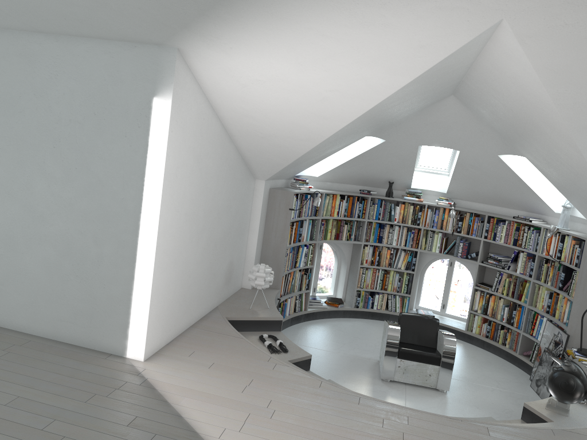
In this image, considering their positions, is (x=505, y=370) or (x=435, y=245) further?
(x=435, y=245)

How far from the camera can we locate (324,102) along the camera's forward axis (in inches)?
171

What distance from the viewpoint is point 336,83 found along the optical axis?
4011mm

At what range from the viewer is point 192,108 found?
14.6 ft

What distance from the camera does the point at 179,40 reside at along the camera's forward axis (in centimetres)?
390

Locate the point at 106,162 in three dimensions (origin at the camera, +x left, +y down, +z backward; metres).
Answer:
(1.56, -0.35, -4.23)

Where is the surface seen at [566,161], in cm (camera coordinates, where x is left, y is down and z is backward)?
(-261, -42, -487)

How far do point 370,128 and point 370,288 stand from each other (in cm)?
341

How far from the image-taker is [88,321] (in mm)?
4387

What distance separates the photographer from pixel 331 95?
165 inches

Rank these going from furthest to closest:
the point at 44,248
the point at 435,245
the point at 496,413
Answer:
1. the point at 435,245
2. the point at 496,413
3. the point at 44,248

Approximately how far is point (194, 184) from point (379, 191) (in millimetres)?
4465

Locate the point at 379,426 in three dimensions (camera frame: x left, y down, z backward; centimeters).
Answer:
(-64, 165, -379)

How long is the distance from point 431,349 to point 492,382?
1028 millimetres

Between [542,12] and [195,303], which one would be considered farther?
[195,303]

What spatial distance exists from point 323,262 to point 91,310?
80.9ft

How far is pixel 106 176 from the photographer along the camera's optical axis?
4236 millimetres

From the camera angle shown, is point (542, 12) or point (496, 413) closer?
point (542, 12)

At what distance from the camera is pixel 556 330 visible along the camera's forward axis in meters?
6.46

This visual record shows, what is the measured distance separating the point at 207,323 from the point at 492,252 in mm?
4872

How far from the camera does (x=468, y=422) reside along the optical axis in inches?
159

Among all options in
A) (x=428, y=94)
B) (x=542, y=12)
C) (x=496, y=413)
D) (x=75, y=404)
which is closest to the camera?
(x=542, y=12)

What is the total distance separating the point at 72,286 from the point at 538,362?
581 centimetres
